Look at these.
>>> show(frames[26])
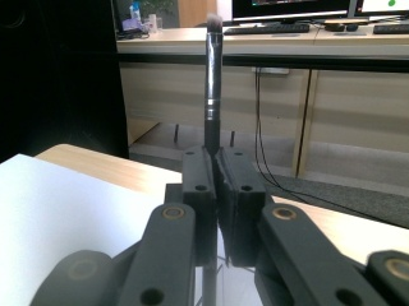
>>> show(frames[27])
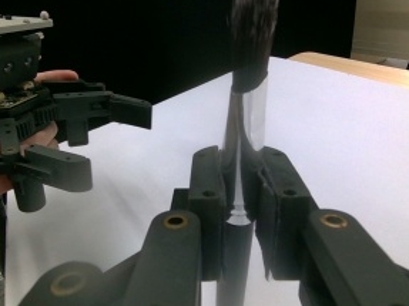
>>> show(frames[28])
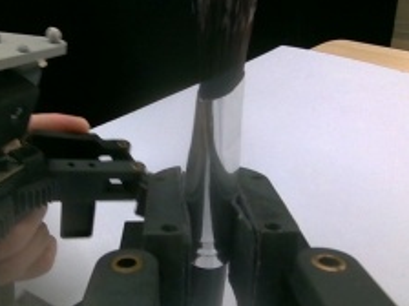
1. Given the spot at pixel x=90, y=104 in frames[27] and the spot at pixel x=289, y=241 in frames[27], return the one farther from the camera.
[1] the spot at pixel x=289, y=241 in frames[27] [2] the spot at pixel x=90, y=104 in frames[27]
[2]
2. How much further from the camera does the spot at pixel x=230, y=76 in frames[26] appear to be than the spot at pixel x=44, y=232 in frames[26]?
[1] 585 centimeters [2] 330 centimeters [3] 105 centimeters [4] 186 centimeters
[3]
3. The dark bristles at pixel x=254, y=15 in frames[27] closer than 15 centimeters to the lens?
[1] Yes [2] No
[1]
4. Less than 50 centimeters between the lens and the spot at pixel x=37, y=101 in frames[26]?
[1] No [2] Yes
[1]
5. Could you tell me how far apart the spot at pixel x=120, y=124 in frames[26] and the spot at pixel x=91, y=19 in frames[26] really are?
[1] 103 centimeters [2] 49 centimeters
[2]
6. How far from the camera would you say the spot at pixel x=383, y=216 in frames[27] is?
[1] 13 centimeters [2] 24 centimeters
[2]
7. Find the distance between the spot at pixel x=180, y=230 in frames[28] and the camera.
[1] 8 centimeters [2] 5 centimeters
[1]
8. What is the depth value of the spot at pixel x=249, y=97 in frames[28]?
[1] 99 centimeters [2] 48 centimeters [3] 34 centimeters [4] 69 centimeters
[2]
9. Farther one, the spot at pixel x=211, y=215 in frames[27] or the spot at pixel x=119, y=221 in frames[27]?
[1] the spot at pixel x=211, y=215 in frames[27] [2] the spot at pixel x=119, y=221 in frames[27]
[2]
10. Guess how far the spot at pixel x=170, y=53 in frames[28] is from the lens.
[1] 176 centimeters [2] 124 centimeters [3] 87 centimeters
[3]
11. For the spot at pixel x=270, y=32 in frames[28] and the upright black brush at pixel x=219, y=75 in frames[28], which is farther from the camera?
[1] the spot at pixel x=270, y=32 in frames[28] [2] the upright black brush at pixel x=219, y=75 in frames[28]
[1]
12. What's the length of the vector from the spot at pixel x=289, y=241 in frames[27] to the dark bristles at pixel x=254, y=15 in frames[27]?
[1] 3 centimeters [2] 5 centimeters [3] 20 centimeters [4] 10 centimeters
[2]
